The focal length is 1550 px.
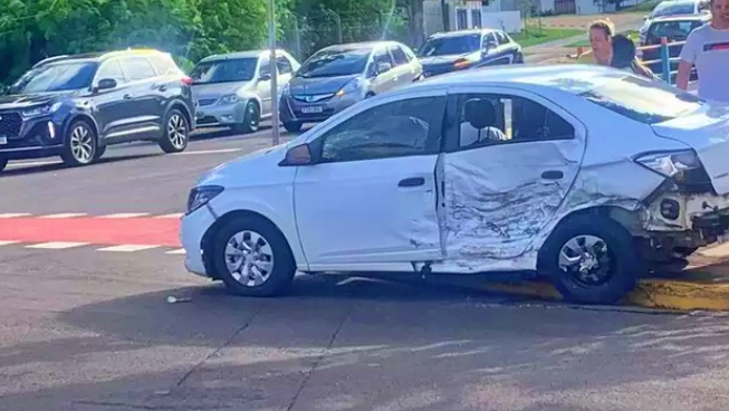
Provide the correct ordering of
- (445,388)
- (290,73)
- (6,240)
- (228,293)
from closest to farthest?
1. (445,388)
2. (228,293)
3. (6,240)
4. (290,73)

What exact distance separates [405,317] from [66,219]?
8.00 metres

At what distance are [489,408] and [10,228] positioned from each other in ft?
33.6

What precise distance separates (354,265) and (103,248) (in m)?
4.38

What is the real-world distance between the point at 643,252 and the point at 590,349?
50.7 inches

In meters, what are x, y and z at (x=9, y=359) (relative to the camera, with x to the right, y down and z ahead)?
(-2.22, 0.96, 9.82)

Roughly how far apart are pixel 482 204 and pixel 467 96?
0.78m

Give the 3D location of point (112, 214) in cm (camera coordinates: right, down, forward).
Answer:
(-286, 11, 1776)

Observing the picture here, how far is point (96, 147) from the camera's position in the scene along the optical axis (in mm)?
25905

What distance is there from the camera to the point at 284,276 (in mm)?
11415

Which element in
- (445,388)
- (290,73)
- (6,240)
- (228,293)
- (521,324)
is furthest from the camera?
(290,73)

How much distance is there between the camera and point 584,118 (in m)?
10.3

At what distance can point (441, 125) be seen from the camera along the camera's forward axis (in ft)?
35.6

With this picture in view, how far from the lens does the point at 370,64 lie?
104 ft

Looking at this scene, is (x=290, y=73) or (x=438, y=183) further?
(x=290, y=73)

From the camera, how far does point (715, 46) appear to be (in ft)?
41.2

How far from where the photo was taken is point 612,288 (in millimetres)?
10263

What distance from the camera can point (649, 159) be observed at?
10.1 m

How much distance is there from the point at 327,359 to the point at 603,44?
5.12 m

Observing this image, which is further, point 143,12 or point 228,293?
point 143,12

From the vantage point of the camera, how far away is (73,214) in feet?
59.3

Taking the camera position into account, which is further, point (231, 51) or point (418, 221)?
point (231, 51)

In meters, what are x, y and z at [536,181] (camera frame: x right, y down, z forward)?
(1.16, -0.16, 10.40)
